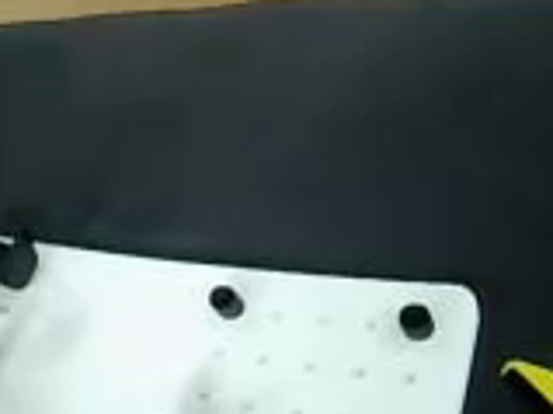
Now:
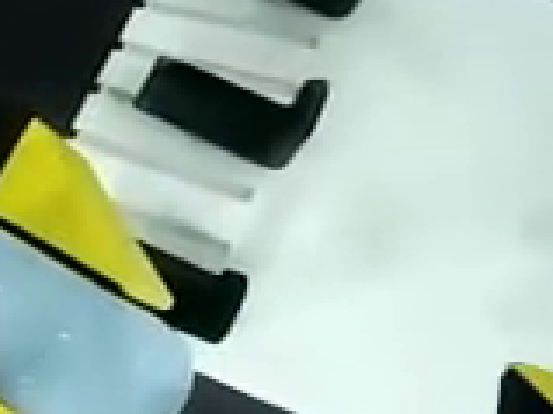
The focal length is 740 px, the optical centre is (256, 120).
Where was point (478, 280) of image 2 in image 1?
out of view
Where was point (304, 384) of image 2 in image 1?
out of view
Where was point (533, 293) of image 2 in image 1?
out of view
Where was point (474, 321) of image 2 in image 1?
out of view
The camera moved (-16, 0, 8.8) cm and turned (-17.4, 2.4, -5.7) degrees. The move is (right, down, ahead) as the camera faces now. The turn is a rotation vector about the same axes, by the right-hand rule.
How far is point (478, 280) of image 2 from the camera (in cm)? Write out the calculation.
In image 1: out of view, so can't triangulate
Estimated depth ≈ 21.2 cm
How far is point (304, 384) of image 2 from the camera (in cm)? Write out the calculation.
In image 1: out of view, so can't triangulate
Estimated depth ≈ 21.3 cm
